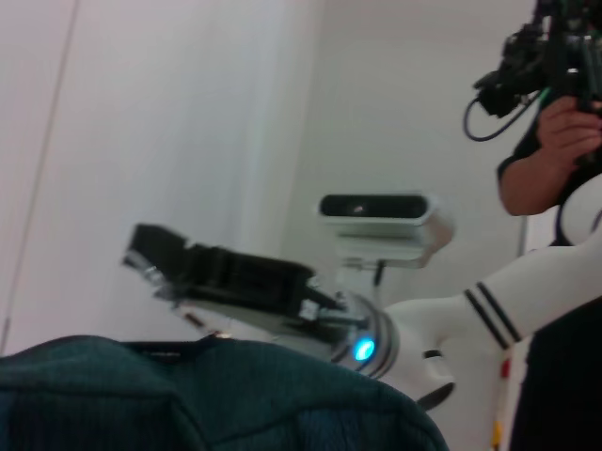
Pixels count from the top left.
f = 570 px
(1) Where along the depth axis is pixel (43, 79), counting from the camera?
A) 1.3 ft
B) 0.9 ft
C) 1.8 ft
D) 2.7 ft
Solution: C
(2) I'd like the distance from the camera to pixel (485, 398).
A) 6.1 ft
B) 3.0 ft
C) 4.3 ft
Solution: C
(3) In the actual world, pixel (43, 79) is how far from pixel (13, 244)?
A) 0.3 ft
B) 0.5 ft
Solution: B
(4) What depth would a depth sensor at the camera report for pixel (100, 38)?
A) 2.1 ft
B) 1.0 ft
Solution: A
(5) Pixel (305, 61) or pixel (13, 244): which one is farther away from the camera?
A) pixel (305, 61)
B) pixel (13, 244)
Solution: A
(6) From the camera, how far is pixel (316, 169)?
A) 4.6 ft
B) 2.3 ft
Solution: A
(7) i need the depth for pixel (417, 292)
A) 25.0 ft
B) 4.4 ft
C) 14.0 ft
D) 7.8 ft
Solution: B
